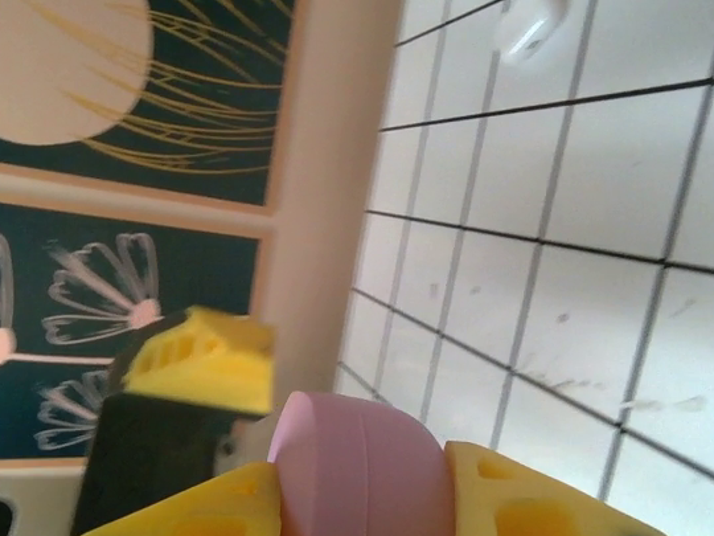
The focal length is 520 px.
I'd like the distance from the camera to the point at (708, 320). I need it in cm. Round it. Digits only.

27

Is the camera closer to the point at (589, 199) than to the point at (39, 481)?

yes

Looking at this photo, what's the depth of the point at (415, 295)? I need it in cm. Round it. Digits only.

53

Need to know how much deeper the point at (345, 319) is than the point at (659, 11). I need it in cm. Round it. Digits only.

36

Estimate how far the point at (659, 11) lies from the point at (589, 199) in the physical scene. I need it in cm. Round it. Digits only.

12

